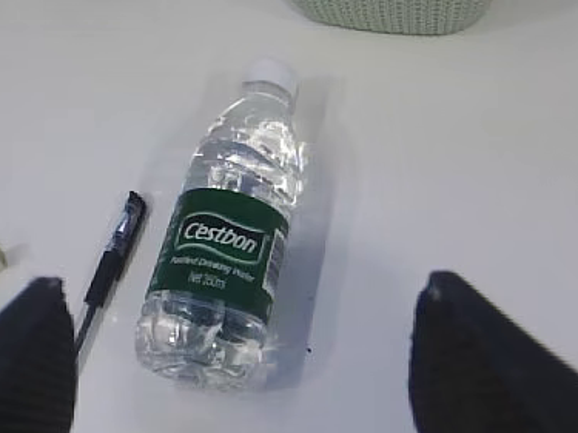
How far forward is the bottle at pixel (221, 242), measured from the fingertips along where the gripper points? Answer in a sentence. It's 19.9 centimetres.
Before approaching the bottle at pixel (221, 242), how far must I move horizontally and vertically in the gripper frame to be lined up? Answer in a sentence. Move 0.4 centimetres to the left and 11.6 centimetres down.
